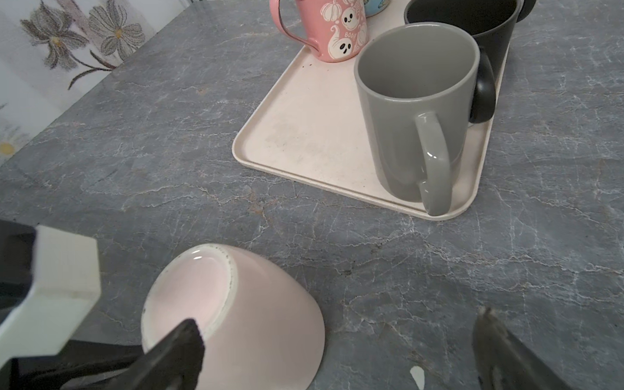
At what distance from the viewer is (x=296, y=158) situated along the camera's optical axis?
32.8 cm

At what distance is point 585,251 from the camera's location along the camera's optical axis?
20.0cm

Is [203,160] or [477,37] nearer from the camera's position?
[477,37]

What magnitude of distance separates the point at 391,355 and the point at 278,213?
153 mm

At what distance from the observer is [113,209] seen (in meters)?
0.381

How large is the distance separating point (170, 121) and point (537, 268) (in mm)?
468

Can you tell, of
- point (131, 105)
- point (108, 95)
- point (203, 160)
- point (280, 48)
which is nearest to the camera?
point (203, 160)

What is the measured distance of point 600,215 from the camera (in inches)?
8.17

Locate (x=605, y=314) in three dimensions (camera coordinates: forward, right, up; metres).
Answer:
(0.180, 0.189, -0.072)

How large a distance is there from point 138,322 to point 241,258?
0.185 m

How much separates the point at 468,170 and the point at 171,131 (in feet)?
1.282

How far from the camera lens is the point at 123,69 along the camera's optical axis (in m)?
0.601

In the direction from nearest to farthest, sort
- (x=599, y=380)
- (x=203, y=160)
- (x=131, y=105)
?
1. (x=599, y=380)
2. (x=203, y=160)
3. (x=131, y=105)

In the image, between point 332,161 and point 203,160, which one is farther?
point 203,160

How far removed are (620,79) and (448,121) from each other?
9.39 inches

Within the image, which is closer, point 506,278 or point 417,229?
point 506,278

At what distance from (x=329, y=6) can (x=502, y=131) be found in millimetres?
235

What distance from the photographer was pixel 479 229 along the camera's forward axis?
23.2cm

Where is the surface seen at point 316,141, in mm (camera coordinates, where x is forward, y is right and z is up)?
(332, 8, 58)

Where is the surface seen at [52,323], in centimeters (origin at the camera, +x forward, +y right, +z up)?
(10.9, -8.5, -3.9)

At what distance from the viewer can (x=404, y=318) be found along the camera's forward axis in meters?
0.218

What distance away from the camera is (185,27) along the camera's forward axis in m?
0.631

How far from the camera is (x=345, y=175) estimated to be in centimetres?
29.6
